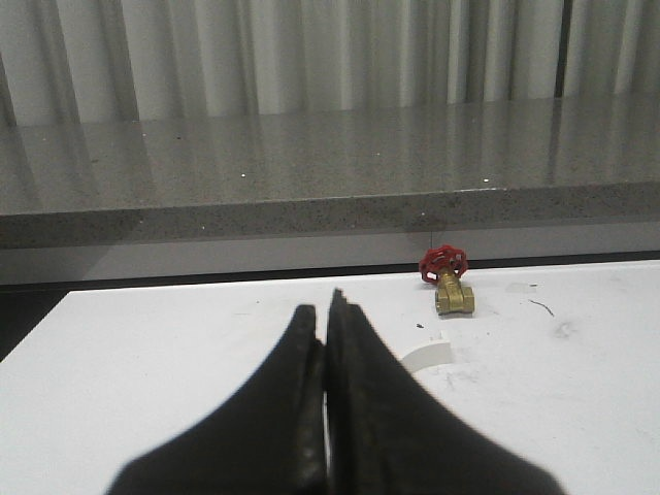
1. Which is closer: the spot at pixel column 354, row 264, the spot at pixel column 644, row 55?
the spot at pixel column 354, row 264
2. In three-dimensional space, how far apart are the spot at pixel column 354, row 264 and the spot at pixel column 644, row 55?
about 968 mm
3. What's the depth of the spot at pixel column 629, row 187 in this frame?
about 543 mm
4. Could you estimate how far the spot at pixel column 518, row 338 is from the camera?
about 454 mm
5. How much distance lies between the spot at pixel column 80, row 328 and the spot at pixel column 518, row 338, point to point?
about 421 mm
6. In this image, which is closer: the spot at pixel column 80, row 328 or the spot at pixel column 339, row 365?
the spot at pixel column 339, row 365
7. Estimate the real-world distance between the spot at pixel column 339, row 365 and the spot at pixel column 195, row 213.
about 493 mm
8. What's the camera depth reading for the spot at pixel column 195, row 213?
about 566 mm
